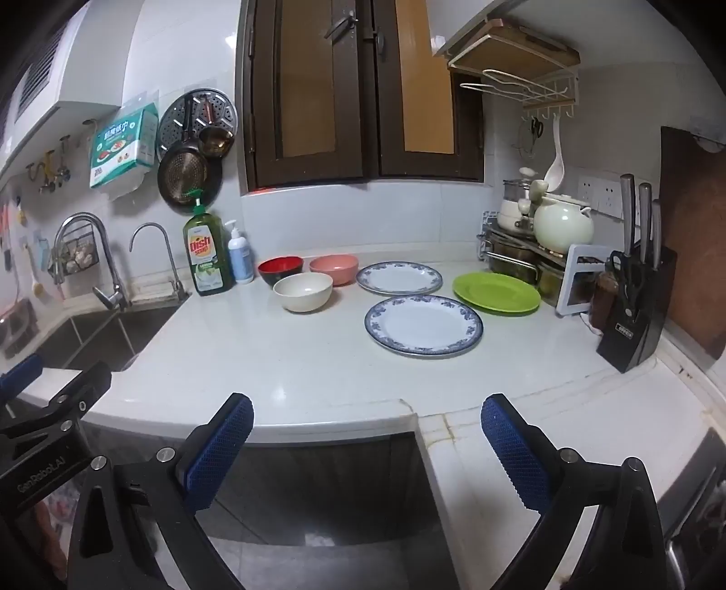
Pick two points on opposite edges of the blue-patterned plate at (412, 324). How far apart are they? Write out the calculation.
Actual size ≈ 21.1 cm
Opposite edges: (365, 326), (483, 326)
Apparent size = 483 - 365 = 118 px
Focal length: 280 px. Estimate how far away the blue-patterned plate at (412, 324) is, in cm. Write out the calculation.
Distance from the camera = focal length · actual size / apparent size = 280 · 21.1 / 118 = 50.1 cm
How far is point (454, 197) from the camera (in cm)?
74.6
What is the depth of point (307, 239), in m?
0.76
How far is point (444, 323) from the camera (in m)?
0.50
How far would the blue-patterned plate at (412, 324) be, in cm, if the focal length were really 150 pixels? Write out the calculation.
Distance from the camera = focal length · actual size / apparent size = 150 · 21.1 / 118 = 26.8 cm
